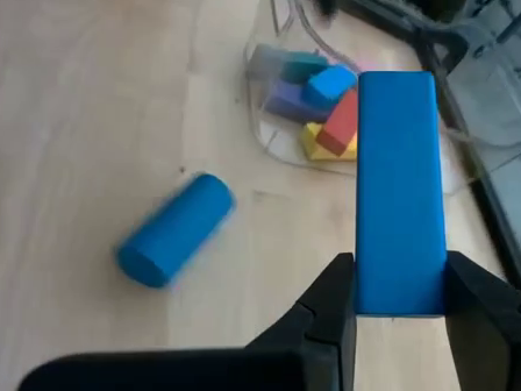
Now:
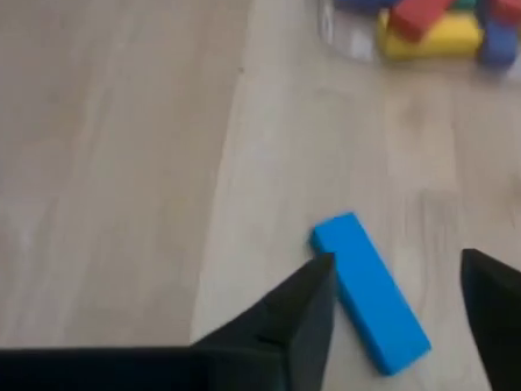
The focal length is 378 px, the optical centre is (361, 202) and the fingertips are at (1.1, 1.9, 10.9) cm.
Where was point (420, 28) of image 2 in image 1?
[343, 145]
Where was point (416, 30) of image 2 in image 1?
[341, 146]
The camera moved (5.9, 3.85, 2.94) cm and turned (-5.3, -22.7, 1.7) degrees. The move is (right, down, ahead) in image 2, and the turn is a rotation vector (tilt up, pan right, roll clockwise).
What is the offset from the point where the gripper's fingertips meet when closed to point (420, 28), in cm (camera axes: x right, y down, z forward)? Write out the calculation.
Match in image 1: (343, 145)
Lens distortion: small
Corrected for the turn = (343, 145) rotated by (5.3, 22.7, -1.7) degrees = (497, 102)
Shift in x = 497 - 420 = 77 px
Pixels from centre = 497 - 361 = 136 px
Depth = (focal length × move right - pixels from centre × move ahead) / shift = (378 × 5.9 - 136 × 2.94) / 77 = (2230.2 - 399.84) / 77 = 1830.36 / 77 = 23.8 cm
Right of the camera = (x - centre x) × depth / focal length = (420 - 361) × 23.8 / 378 = 3.7 cm
Down from the camera = (y - centre y) × depth / focal length = (28 - 202) × 23.8 / 378 = -11.0 cm
From the fingertips = (right, down, depth) - fingertips = (3.7, -11.0, 23.8) - (1.1, 1.9, 10.9) = (2.6, -12.9, 12.9) cm
Between the fingers? no
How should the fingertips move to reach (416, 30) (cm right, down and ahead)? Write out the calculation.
Match in image 1: (341, 146)
Lens distortion: small
Corrected for the turn = (341, 146) rotated by (5.3, 22.7, -1.7) degrees = (495, 103)
Shift in x = 495 - 416 = 79 px
Pixels from centre = 495 - 361 = 134 px
Depth = (focal length × move right - pixels from centre × move ahead) / shift = (378 × 5.9 - 134 × 2.94) / 79 = (2230.2 - 393.96) / 79 = 1836.24 / 79 = 23.2 cm
Right of the camera = (x - centre x) × depth / focal length = (416 - 361) × 23.2 / 378 = 3.4 cm
Down from the camera = (y - centre y) × depth / focal length = (30 - 202) × 23.2 / 378 = -10.6 cm
From the fingertips = (right, down, depth) - fingertips = (3.4, -10.6, 23.2) - (1.1, 1.9, 10.9) = (2.3, -12.5, 12.3) cm
Between the fingers? no
